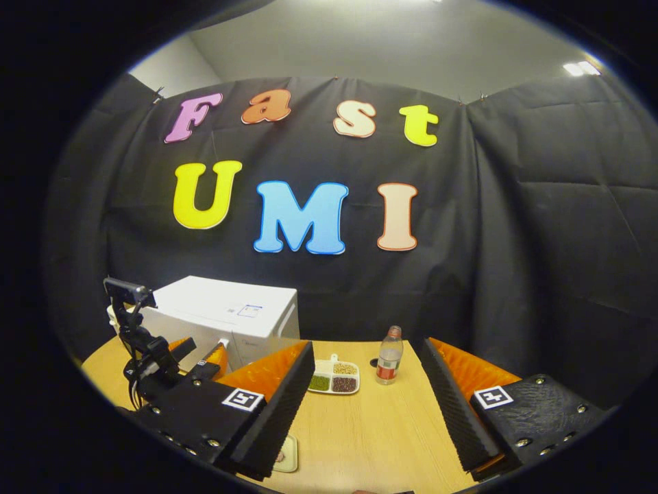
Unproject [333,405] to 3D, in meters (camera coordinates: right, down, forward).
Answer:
(-0.012, 0.427, 0.395)

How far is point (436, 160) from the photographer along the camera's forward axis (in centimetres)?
76.9

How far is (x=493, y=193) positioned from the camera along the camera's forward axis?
2.030ft

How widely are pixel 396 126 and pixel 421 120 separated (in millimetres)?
141

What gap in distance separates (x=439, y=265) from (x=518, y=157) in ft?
1.859

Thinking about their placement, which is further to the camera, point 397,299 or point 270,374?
point 397,299

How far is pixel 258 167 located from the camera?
759 millimetres

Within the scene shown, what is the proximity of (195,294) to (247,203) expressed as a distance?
16.37 inches

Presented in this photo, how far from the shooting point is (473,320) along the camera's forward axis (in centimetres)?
62.8

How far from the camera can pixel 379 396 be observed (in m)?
0.420

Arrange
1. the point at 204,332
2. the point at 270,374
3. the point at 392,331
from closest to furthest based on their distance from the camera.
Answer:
the point at 270,374 → the point at 204,332 → the point at 392,331

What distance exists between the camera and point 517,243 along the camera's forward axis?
0.529 m

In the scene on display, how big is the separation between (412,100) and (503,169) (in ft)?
1.862

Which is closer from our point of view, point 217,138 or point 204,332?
point 204,332

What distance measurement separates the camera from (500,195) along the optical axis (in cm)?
59.5

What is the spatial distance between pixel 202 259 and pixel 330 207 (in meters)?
0.550

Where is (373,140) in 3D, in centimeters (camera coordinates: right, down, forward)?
(15.8, -48.5, 76.7)

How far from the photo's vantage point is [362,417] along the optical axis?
34.9cm

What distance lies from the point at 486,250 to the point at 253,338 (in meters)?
0.762

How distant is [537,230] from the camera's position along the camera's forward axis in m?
0.434

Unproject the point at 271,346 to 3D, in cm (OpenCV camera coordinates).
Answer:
(-12.1, 21.8, 38.4)

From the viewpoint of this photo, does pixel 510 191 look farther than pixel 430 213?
No

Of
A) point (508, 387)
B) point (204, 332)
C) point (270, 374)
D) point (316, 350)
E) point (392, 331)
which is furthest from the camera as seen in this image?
point (316, 350)
